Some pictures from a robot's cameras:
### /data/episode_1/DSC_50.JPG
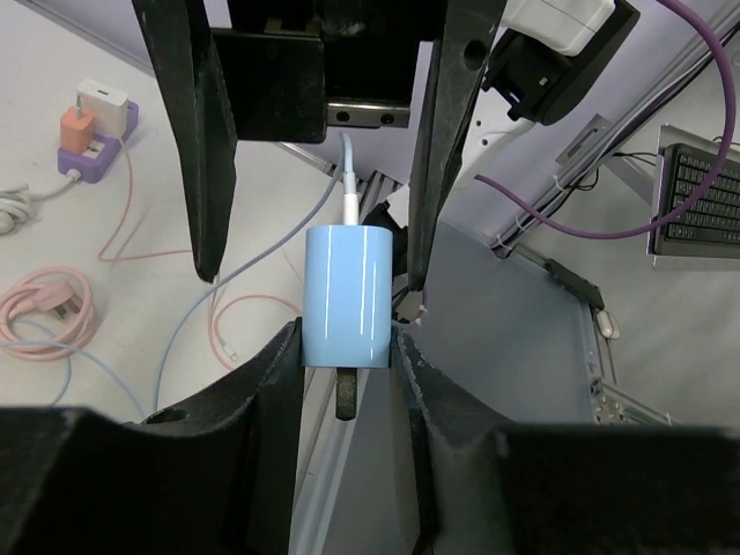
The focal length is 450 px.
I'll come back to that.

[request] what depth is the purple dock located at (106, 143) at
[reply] approx. 604 millimetres
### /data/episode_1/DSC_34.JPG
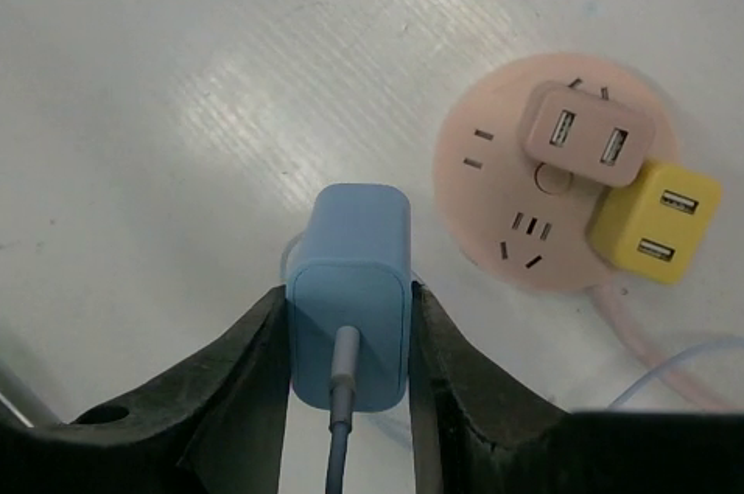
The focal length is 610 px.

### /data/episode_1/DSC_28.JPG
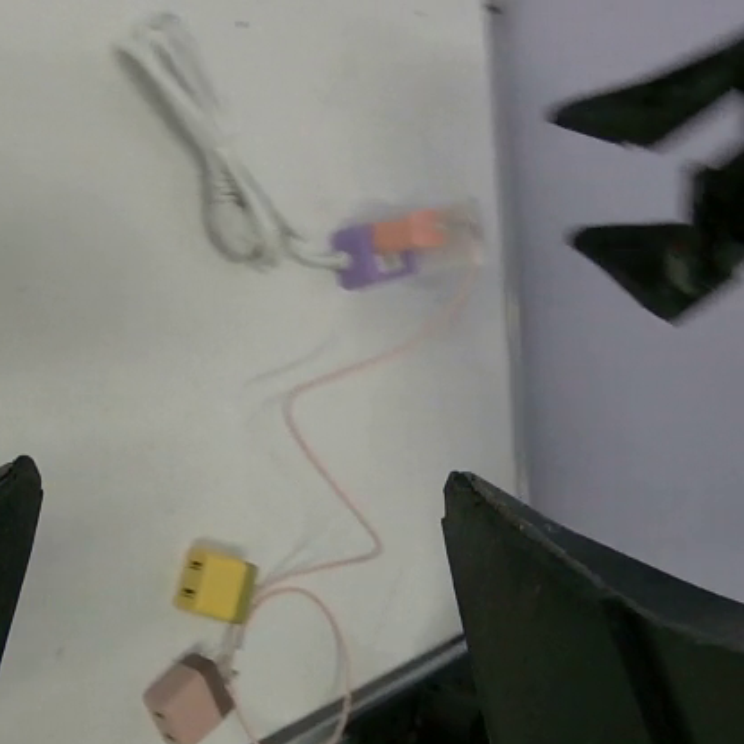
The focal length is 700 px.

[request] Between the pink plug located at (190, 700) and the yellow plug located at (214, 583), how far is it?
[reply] approx. 72 millimetres
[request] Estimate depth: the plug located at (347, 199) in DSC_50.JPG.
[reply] approx. 155 millimetres
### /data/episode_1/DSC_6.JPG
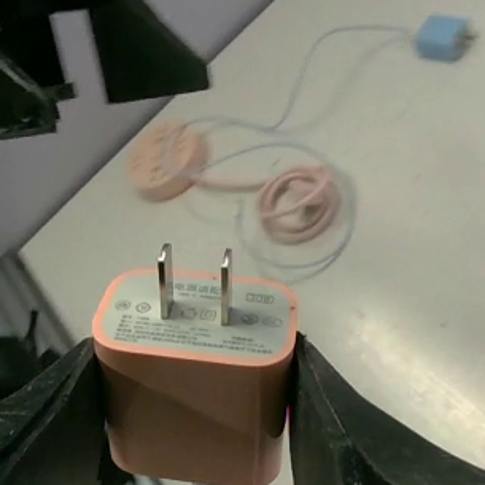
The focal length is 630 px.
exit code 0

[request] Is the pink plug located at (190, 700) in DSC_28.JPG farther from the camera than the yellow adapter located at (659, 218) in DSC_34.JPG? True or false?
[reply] true
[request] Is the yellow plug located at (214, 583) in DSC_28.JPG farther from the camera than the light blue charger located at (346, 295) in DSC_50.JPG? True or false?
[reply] true
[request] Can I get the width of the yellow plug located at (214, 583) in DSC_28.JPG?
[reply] approx. 50 millimetres
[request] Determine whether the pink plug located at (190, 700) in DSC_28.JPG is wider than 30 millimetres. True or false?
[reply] true
